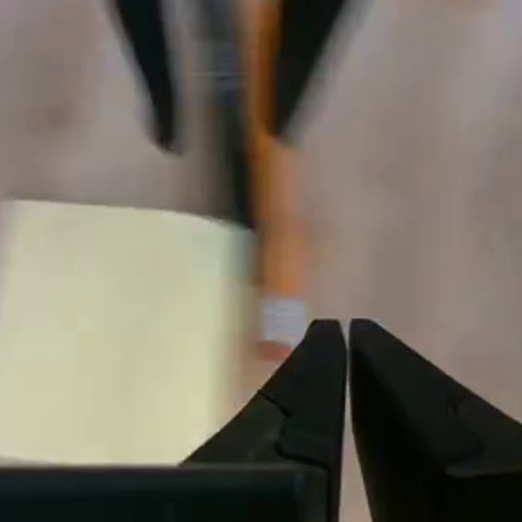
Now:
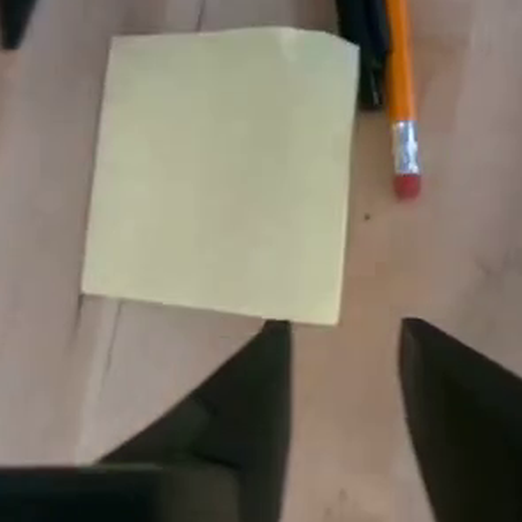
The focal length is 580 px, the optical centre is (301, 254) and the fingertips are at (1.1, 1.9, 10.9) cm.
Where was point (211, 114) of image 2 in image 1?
[99, 282]
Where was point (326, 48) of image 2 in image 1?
[209, 231]
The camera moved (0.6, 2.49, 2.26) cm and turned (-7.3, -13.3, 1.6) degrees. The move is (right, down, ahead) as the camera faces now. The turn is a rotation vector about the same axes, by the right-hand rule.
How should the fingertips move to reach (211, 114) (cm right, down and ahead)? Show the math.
Match in image 1: (99, 282)
Lens distortion: small
With the camera's turn undone = (99, 282) rotated by (7.3, 13.3, -1.6) degrees = (241, 212)
Parallax in y = 212 − 114 = 98 px
Pixels from centre = 212 − 254 = -42 px
Depth = (focal length × move down − pixels from centre × move ahead) ÷ parallax = (580 × 2.49 − (-42) × 2.26) ÷ 98 = (1444.2 − (-94.92)) ÷ 98 = 1539.12 ÷ 98 = 15.7 cm
Right of the camera = (x − centre x) × depth ÷ focal length = (211 − 301) × 15.7 ÷ 580 = -2.4 cm
Down from the camera = (y − centre y) × depth ÷ focal length = (114 − 254) × 15.7 ÷ 580 = -3.8 cm
Offset = (right, down, depth) − fingertips = (-2.4, -3.8, 15.7) − (1.1, 1.9, 10.9) = (-3.5, -5.7, 4.8) cm
Would closing now pinch that exact spot? no
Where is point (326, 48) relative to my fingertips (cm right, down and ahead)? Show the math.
Match in image 1: (209, 231)
Lens distortion: small
With the camera's turn undone = (209, 231) rotated by (7.3, 13.3, -1.6) degrees = (343, 157)
Parallax in y = 157 − 48 = 109 px
Pixels from centre = 157 − 254 = -97 px
Depth = (focal length × move down − pixels from centre × move ahead) ÷ parallax = (580 × 2.49 − (-97) × 2.26) ÷ 109 = (1444.2 − (-219.22)) ÷ 109 = 1663.42 ÷ 109 = 15.3 cm
Right of the camera = (x − centre x) × depth ÷ focal length = (326 − 301) × 15.3 ÷ 580 = 0.7 cm
Down from the camera = (y − centre y) × depth ÷ focal length = (48 − 254) × 15.3 ÷ 580 = -5.4 cm
Offset = (right, down, depth) − fingertips = (0.7, -5.4, 15.3) − (1.1, 1.9, 10.9) = (-0.4, -7.3, 4.4) cm
Would closing now pinch that exact spot? no
